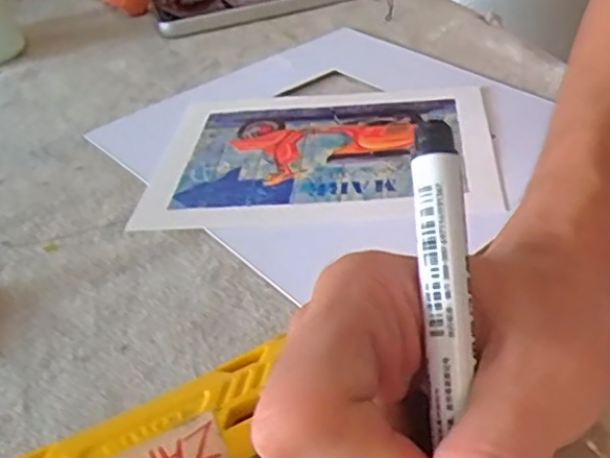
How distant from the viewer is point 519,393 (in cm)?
12.8

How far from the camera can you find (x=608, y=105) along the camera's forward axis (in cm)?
22.8

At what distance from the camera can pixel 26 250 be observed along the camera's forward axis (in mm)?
312

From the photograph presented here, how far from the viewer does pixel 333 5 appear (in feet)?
1.692

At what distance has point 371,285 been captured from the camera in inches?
5.75

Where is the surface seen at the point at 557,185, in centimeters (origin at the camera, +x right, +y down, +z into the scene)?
(8.0, -1.4, 20.6)

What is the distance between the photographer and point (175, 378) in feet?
0.792

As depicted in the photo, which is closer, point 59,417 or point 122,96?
point 59,417

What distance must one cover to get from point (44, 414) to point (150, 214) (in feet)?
0.340

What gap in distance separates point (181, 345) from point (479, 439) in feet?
0.494

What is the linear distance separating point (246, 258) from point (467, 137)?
12.6 cm

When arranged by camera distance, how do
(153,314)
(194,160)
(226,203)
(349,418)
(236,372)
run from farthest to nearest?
(194,160)
(226,203)
(153,314)
(236,372)
(349,418)

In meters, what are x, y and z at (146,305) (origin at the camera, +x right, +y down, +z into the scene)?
(-0.060, 0.030, 0.273)

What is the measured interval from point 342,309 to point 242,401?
0.255ft

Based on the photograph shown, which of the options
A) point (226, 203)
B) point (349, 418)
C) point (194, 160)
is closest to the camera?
point (349, 418)

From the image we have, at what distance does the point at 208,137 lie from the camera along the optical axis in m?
0.364

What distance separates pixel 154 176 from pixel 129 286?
0.077 meters

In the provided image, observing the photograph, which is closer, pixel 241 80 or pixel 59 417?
pixel 59 417

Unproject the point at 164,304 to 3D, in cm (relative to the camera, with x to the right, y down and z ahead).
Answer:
(-5.3, 2.9, 27.1)

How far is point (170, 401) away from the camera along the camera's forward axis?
0.212m

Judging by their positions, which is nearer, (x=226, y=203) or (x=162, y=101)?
(x=226, y=203)

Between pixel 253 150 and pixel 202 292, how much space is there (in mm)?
100

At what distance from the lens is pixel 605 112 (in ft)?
0.738
